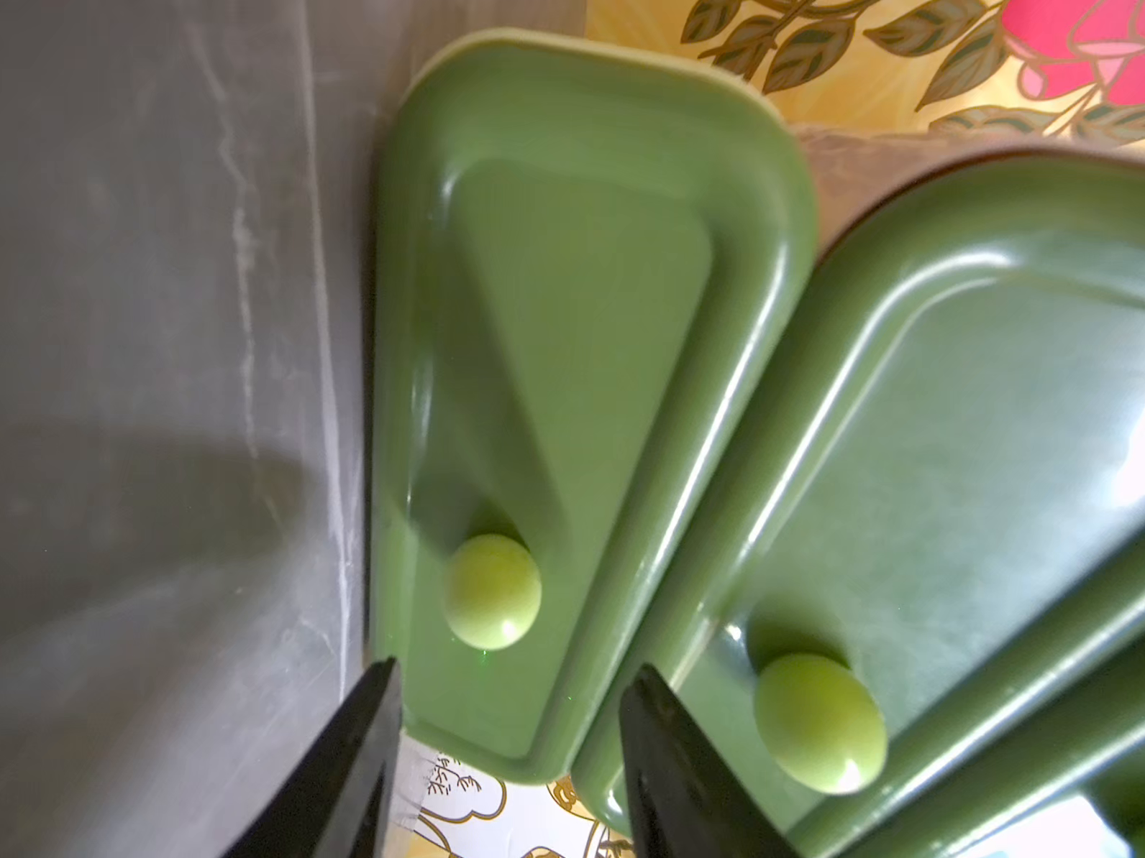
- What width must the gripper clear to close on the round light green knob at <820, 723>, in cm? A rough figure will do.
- 2 centimetres
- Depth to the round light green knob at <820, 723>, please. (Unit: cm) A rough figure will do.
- 10 centimetres
